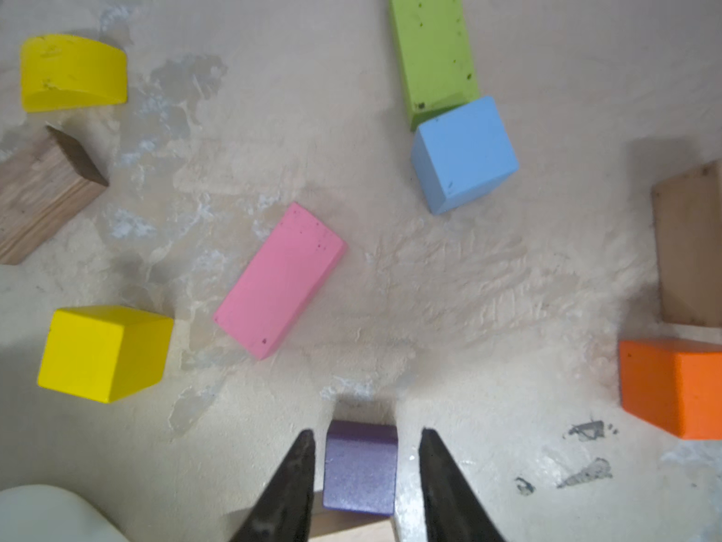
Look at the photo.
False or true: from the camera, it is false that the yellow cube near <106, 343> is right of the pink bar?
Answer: true
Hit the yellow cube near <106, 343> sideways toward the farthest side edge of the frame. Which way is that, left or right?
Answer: right
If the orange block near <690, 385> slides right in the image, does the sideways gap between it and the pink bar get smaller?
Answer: no
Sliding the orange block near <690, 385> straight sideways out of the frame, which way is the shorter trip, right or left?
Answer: right
